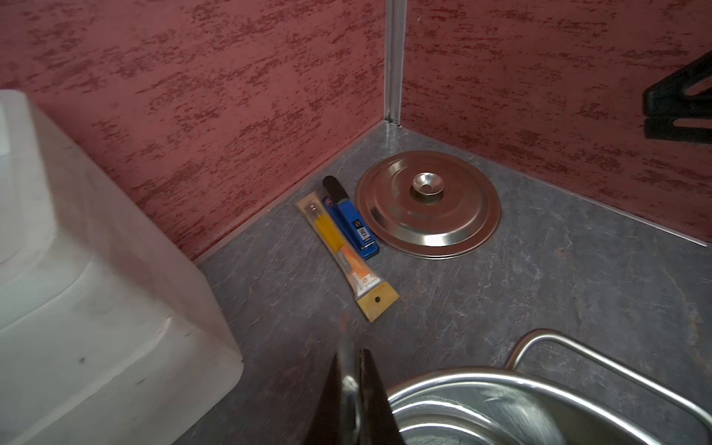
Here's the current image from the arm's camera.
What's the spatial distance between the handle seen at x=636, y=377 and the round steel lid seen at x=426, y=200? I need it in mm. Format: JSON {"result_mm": 328}
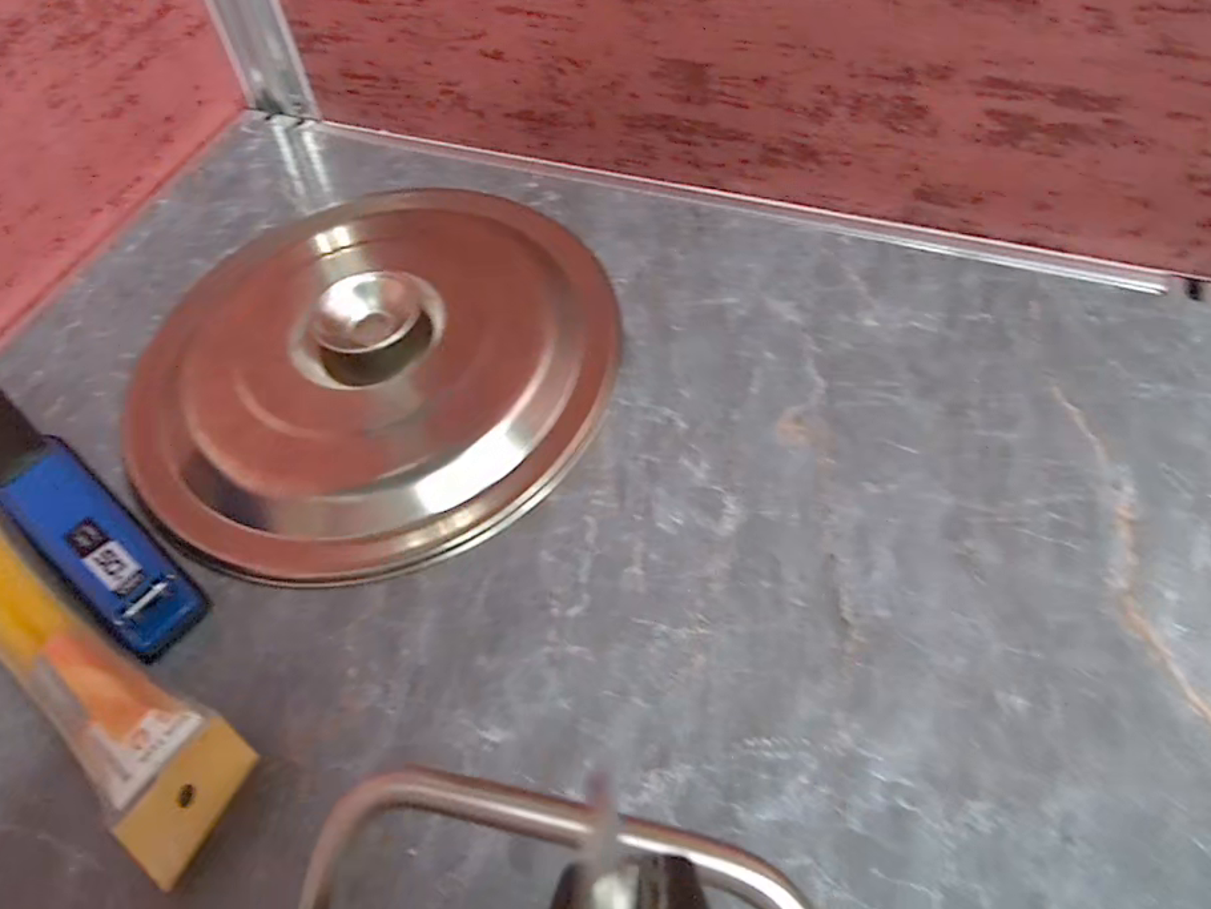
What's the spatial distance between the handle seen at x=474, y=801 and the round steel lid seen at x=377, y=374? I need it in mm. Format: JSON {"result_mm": 315}
